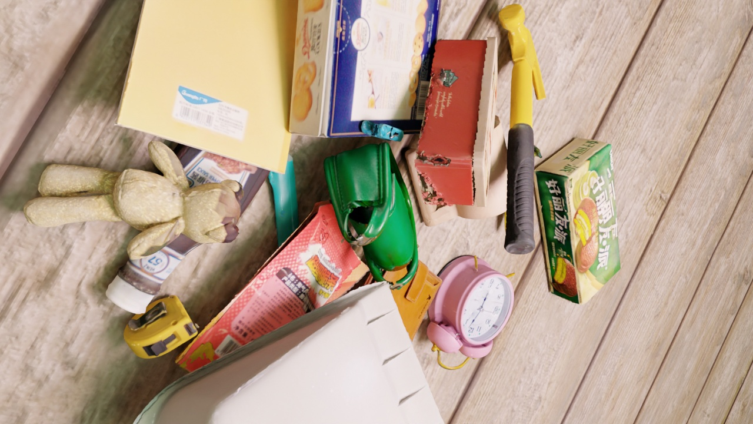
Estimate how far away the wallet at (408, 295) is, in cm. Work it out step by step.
Edge pixels: (384, 272), (413, 339)
Actual span across the view ~ 8.9 cm
Span in the image = sqrt((413 - 384)**2 + (339 - 272)**2) = 73 px
Focal length ~ 540 px
Depth = focal length * actual span / span in the image = 540 * 8.9 / 73 = 65.8 cm
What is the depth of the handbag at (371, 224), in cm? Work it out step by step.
Edge pixels: (354, 149), (398, 289)
Actual span across the view ~ 14.7 cm
Span in the image = sqrt((398 - 354)**2 + (289 - 149)**2) = 147 px
Depth = focal length * actual span / span in the image = 540 * 14.7 / 147 = 54.0 cm
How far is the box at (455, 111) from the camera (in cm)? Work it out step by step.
Edge pixels: (462, 40), (447, 205)
Actual span across the view ~ 17.1 cm
Span in the image = sqrt((462 - 447)**2 + (205 - 40)**2) = 166 px
Depth = focal length * actual span / span in the image = 540 * 17.1 / 166 = 55.6 cm
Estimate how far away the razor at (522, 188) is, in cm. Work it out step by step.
Edge pixels: (523, 134), (521, 242)
Actual span across the view ~ 15.2 cm
Span in the image = sqrt((523 - 521)**2 + (242 - 134)**2) = 108 px
Depth = focal length * actual span / span in the image = 540 * 15.2 / 108 = 76.0 cm
